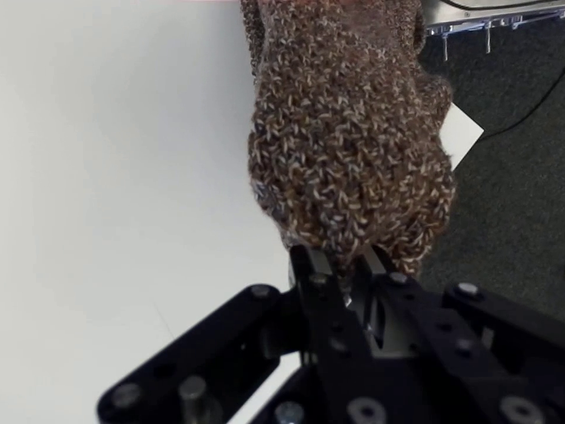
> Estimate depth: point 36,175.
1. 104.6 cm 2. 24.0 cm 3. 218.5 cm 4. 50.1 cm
4
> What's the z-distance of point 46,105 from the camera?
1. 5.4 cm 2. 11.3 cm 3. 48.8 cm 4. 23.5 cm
3
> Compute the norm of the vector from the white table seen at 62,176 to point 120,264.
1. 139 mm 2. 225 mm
1
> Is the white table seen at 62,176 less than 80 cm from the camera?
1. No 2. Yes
2
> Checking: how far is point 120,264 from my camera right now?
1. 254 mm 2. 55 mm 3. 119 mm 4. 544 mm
4
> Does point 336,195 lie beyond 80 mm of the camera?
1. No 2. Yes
2
